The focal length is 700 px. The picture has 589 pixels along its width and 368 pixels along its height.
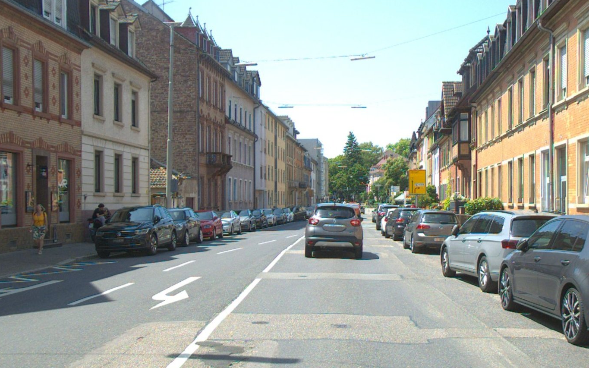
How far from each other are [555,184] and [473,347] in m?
17.8

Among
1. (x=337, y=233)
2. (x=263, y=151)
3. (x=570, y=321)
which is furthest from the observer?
(x=263, y=151)

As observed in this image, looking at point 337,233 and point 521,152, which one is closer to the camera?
point 337,233

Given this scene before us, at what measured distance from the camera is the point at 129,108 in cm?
3558

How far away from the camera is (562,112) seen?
22.8 metres

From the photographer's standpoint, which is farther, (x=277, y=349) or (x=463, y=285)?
(x=463, y=285)

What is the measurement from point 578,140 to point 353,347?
1628 centimetres

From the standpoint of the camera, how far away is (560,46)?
23.4 meters

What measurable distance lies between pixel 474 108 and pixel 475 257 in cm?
3329

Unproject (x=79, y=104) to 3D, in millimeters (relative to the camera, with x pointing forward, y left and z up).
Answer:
(29502, 8854, 3131)

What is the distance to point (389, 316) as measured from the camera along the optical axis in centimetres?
950

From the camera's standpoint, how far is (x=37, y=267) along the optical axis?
20115 millimetres

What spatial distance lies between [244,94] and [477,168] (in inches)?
1125

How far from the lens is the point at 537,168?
1044 inches

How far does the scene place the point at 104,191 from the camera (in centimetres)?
3211

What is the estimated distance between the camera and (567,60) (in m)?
22.3

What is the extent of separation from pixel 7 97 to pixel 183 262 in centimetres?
990

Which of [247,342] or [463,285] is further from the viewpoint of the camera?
[463,285]

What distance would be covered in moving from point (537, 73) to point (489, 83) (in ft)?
36.4

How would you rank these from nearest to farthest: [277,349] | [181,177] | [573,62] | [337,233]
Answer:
[277,349] → [337,233] → [573,62] → [181,177]

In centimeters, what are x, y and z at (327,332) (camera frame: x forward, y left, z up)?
(812, -39, -166)

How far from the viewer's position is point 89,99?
30.6m

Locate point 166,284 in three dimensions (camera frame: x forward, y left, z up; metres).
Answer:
(14.00, 2.54, -1.90)
